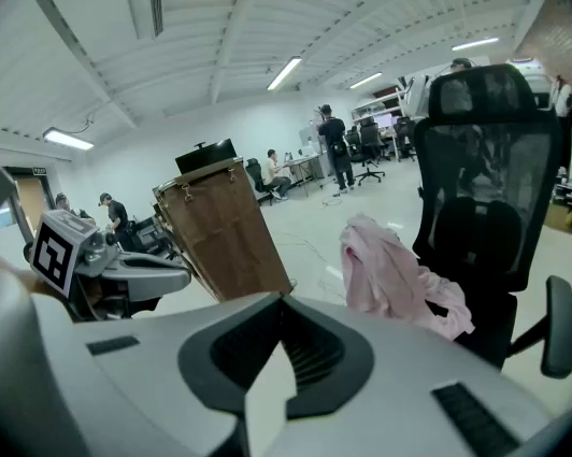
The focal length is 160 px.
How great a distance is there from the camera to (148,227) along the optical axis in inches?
102.99

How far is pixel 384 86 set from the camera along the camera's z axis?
3.746 metres

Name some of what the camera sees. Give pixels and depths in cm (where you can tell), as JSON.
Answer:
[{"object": "chair", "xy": [487, 184]}, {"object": "cart", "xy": [224, 232], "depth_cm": 70.9}, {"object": "garment", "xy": [391, 273]}]

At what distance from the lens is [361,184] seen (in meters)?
2.944

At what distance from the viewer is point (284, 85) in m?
3.560

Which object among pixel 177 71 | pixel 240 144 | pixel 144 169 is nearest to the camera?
pixel 177 71

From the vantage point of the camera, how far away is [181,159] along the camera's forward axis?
103.13 inches

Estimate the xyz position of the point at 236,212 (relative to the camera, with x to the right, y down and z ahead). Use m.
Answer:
(-0.234, -0.073, 0.738)

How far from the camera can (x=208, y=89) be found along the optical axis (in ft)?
8.195

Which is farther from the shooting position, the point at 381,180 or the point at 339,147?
the point at 381,180

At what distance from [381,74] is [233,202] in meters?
5.780

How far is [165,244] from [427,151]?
313.8 centimetres

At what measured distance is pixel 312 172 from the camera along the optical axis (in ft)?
14.335

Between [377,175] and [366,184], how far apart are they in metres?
0.526

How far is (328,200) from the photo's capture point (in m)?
2.765

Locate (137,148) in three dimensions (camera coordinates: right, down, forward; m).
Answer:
(-3.113, -1.572, 2.409)

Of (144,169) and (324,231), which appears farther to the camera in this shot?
(144,169)

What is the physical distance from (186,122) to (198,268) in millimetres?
3710
